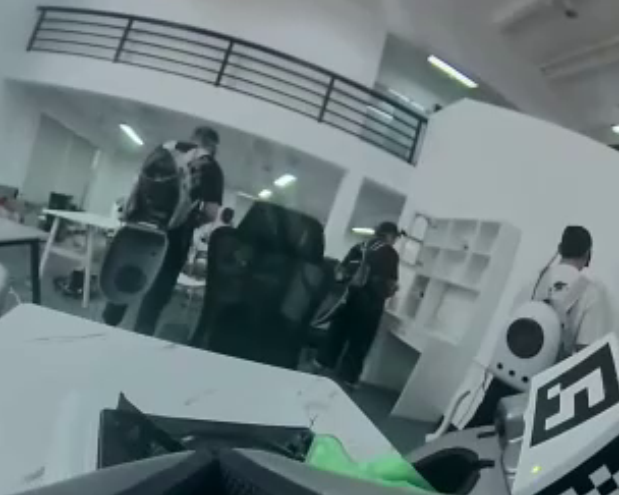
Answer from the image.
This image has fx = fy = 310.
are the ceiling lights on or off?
on
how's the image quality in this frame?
It's soft and a bit blurry, with washed-out, greenish-grey colours.
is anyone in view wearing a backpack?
yes, more than one person
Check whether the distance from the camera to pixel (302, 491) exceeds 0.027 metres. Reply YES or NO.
YES
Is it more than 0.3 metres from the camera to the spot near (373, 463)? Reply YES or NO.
NO
